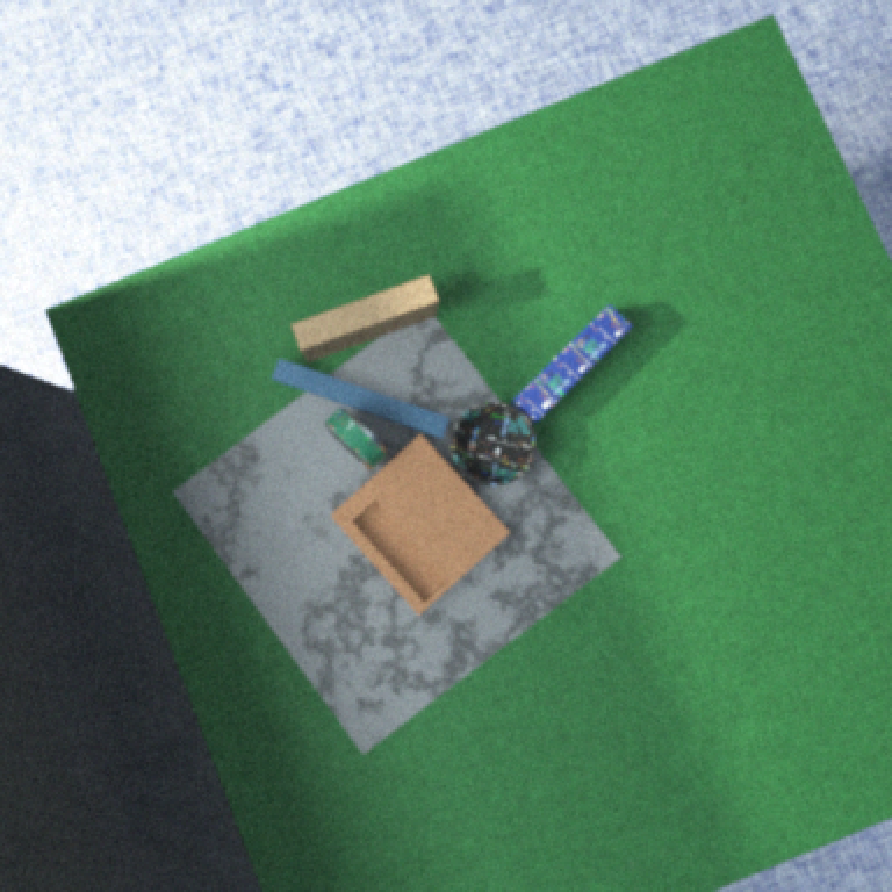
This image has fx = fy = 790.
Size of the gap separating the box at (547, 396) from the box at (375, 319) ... 0.15 m
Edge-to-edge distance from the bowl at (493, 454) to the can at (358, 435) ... 0.08 m
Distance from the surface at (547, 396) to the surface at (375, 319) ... 0.24 m
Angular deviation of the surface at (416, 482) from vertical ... 90 deg
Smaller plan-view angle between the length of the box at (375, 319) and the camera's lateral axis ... 20 deg
